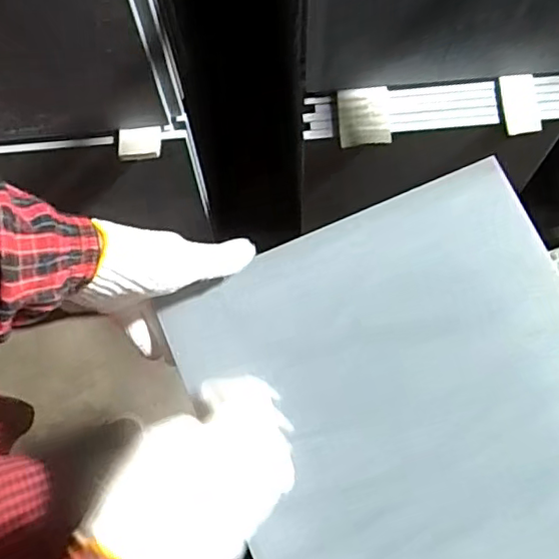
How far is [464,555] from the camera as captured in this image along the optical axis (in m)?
0.426

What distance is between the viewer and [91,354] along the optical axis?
1.074 meters

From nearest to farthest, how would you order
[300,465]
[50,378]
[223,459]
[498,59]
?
[223,459] < [300,465] < [498,59] < [50,378]

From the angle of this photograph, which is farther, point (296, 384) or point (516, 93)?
point (516, 93)

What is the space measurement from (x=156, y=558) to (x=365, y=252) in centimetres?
26.4

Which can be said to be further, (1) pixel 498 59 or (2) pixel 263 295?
(1) pixel 498 59

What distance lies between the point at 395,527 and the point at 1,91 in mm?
530

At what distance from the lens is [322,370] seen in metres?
0.455

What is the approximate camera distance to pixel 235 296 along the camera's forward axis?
0.469m

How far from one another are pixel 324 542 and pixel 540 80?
1.824 feet

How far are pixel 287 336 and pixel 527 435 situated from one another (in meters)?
0.194

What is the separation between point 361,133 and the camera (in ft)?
2.141

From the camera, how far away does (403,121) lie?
66.9 cm

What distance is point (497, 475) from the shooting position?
43.9 cm

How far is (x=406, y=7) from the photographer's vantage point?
1.854 ft

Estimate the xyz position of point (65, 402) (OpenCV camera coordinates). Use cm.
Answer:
(-37.3, 21.4, 103.7)

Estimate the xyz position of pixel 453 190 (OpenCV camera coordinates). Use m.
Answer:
(0.141, -0.072, 0.483)

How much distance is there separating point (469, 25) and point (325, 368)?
37.9cm

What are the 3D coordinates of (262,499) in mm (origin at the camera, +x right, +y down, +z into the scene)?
(-11, 150, 406)

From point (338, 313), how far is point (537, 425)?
6.71 inches

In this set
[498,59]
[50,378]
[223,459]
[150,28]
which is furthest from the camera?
[50,378]

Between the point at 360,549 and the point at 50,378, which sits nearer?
the point at 360,549

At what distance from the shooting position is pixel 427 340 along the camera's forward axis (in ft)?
1.499
